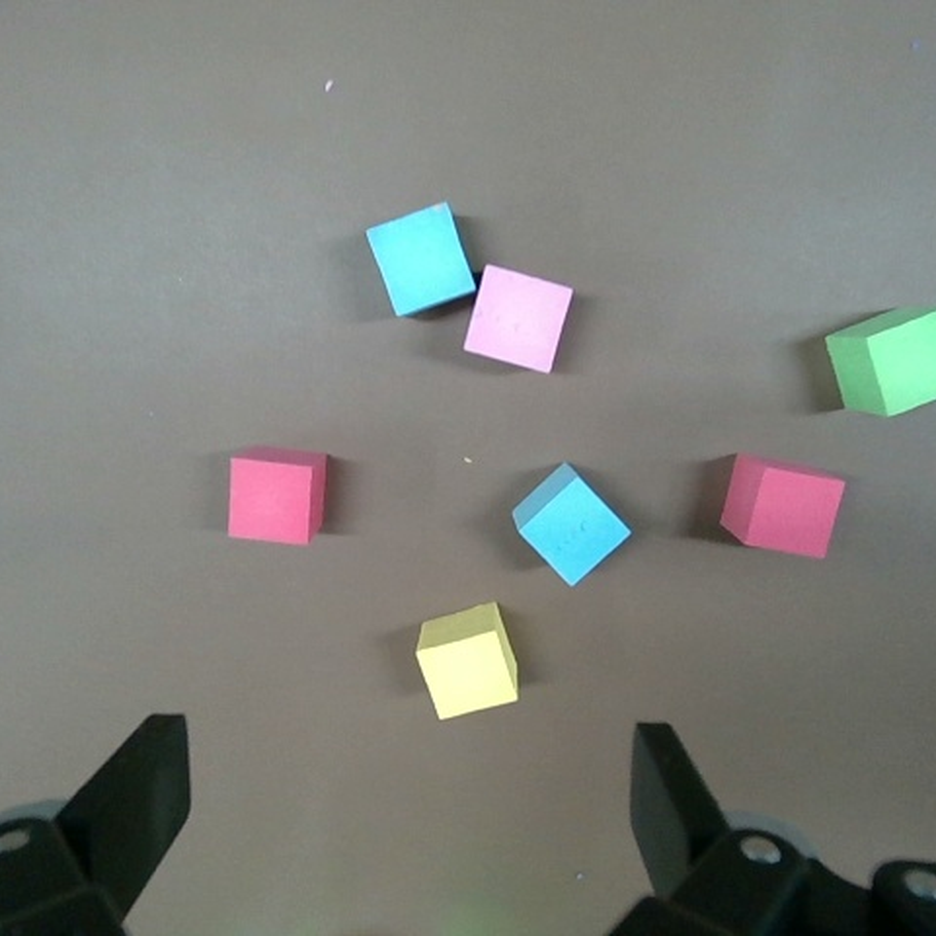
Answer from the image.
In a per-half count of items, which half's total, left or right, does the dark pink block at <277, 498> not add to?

right

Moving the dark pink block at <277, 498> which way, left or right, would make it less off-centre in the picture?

right

